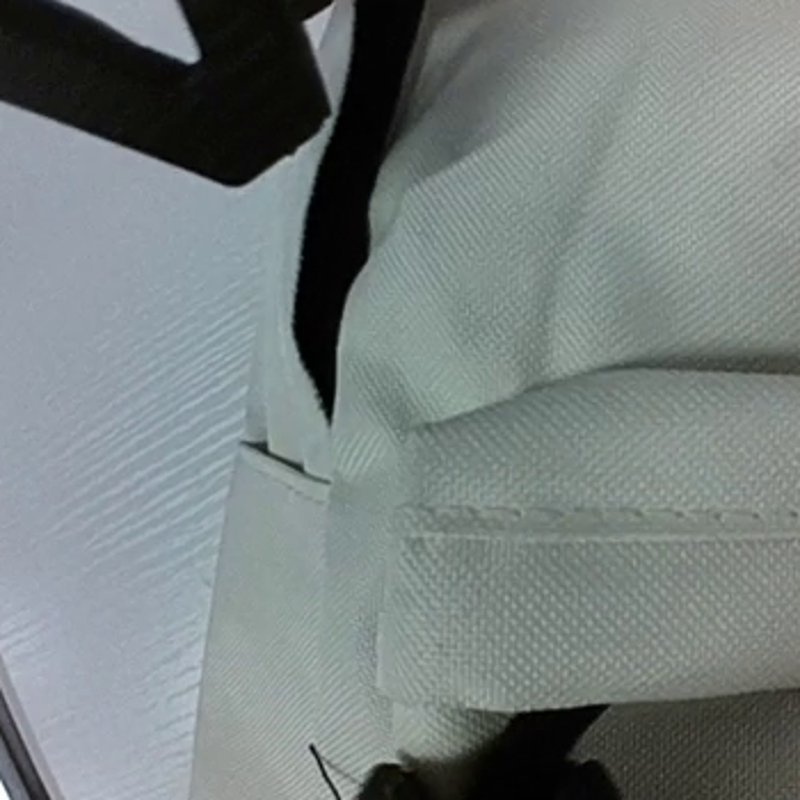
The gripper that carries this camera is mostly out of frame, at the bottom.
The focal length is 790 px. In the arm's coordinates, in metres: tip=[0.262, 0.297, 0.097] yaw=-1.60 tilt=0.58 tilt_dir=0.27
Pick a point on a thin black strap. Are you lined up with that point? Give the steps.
Thin black strap: at (531, 778)
Going straight down, the gripper lands at: (514, 789)
Gap right in the image: about 0.004 m
Gap up in the image: about 0.003 m
Image right, in the arm's axes = (cos(yaw), sin(yaw)) = (cos(-1.60), sin(-1.60)) = (-0.029, -1.000)
Image up, in the arm's axes = (-sin(yaw), cos(yaw)) = (1.000, -0.029)
Move = gap right * image right + gap up * image up = 0.004 * (-0.029, -1.000) + 0.003 * (1.000, -0.029) = (0.003, -0.004) m
Target = tip + move = (0.262, 0.297) + (0.003, -0.004) = (0.265, 0.293) m
Distance to move = sqrt(0.003^2 + (-0.004)^2) = 0.005 m
Lined up (within 0.02 m)? 0.005 < 0.02, so yes
